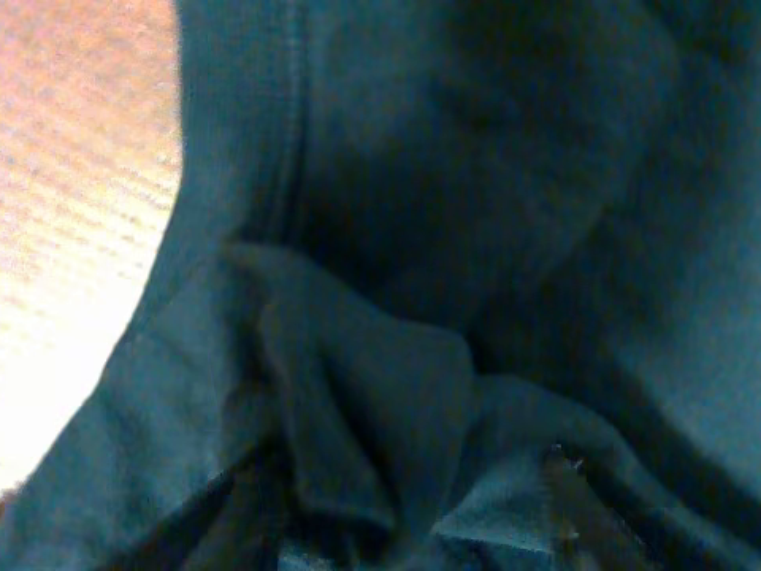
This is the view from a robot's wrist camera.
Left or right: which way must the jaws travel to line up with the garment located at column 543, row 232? right
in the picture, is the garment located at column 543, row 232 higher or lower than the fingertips higher
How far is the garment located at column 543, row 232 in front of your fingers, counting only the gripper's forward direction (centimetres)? about 2.9 centimetres
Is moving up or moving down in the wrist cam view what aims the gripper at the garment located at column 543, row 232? up
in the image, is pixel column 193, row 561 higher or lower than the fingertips lower
